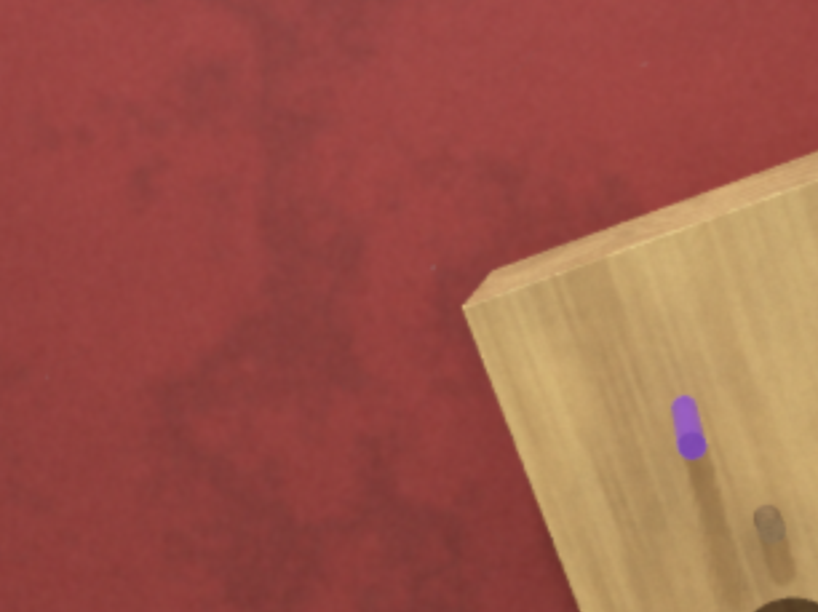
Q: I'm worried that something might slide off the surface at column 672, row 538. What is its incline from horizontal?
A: About 0 degrees.
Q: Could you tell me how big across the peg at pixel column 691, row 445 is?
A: About 0.7cm.
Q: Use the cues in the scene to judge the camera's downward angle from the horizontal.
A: About 74 degrees.
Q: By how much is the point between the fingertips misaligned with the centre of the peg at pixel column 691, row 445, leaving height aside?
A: About 5.1cm.
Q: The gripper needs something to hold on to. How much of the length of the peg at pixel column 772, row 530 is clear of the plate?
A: About 1.0cm.
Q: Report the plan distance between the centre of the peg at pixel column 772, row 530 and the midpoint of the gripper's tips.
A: About 8.9cm.
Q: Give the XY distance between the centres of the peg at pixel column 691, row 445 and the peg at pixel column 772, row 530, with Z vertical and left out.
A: About 3.9cm.
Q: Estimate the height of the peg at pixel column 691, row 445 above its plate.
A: About 3.3cm.
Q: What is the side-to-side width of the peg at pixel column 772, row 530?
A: About 0.7cm.
